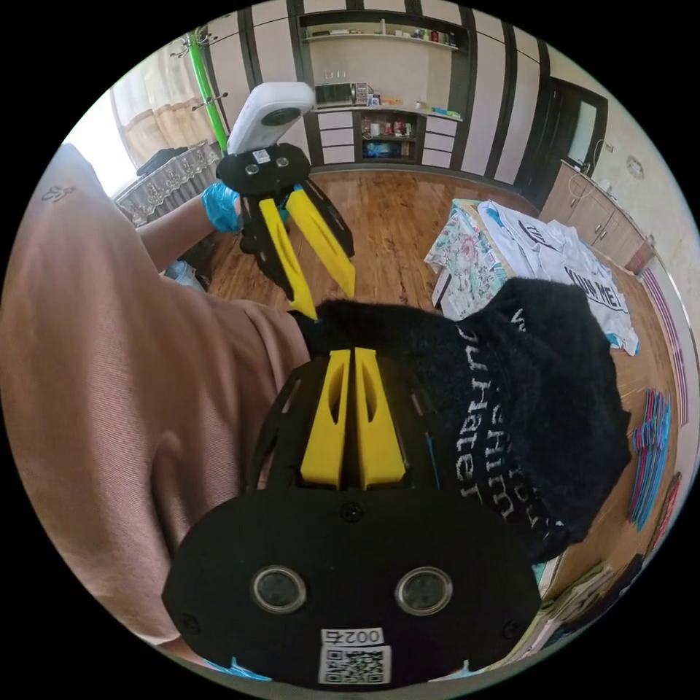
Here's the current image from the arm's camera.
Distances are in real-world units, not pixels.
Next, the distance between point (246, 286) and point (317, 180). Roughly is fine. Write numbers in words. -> two hundred three centimetres
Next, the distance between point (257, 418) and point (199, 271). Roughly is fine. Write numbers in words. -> one hundred eighty-three centimetres
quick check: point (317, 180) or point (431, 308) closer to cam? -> point (431, 308)
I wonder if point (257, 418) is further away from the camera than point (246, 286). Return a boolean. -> false
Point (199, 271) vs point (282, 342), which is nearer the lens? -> point (282, 342)
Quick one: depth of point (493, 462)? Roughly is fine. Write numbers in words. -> twenty-four centimetres
